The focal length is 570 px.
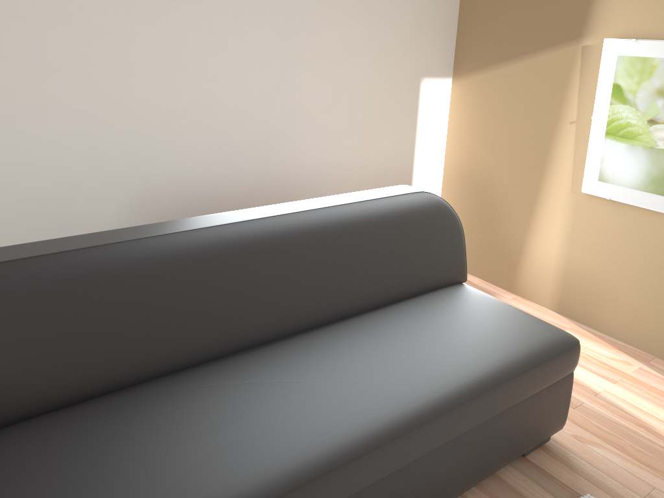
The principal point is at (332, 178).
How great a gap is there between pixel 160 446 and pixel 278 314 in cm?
62

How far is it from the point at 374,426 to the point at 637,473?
1209mm

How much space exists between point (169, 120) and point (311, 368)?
4.66ft

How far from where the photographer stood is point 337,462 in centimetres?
144

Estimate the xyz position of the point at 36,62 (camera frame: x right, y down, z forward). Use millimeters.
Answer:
(-1187, -466, 2294)

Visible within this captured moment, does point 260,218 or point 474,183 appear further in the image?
point 474,183

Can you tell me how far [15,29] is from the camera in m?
2.23

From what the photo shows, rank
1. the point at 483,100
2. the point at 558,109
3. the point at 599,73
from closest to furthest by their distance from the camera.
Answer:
1. the point at 599,73
2. the point at 558,109
3. the point at 483,100

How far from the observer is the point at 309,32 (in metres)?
3.03

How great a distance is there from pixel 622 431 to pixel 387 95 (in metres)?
2.09

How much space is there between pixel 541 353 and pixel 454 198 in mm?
1942

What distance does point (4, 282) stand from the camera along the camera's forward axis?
1.56m

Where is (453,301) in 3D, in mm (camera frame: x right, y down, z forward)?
(495, 503, 2325)

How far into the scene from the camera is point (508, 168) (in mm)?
3503

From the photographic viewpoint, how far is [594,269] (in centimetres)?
312

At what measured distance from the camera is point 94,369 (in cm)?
161

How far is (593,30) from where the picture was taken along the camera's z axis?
2984mm

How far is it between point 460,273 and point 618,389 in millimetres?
927

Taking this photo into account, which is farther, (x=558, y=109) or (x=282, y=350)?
(x=558, y=109)

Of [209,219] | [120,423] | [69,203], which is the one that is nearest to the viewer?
[120,423]

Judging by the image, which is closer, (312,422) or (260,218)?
(312,422)

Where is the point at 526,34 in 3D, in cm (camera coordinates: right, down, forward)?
(113, -83, 330)

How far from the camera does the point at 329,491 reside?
56.1 inches
